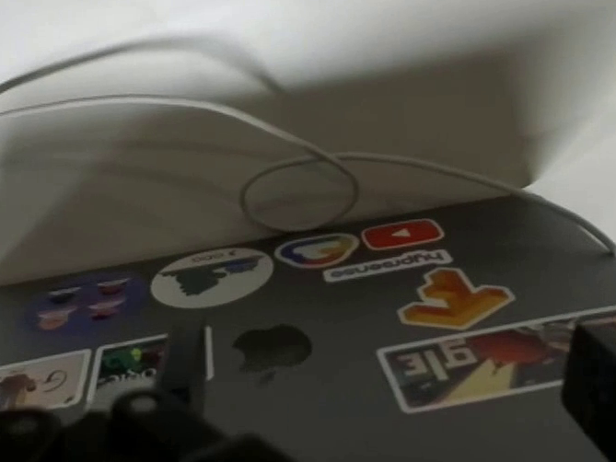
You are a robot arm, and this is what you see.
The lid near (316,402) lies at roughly 0.24 metres from the camera.
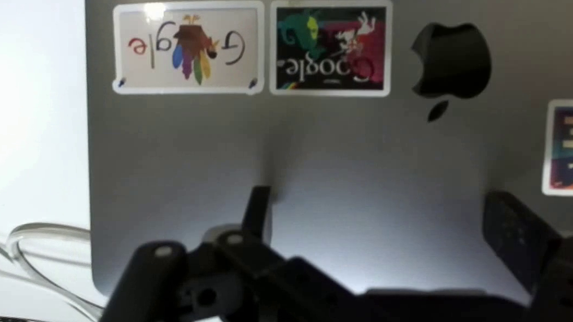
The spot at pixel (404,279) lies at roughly 0.17 metres from the camera.
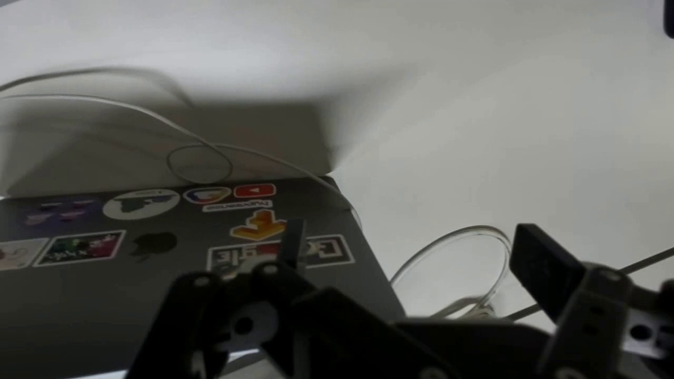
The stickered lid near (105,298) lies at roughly 0.23 metres from the camera.
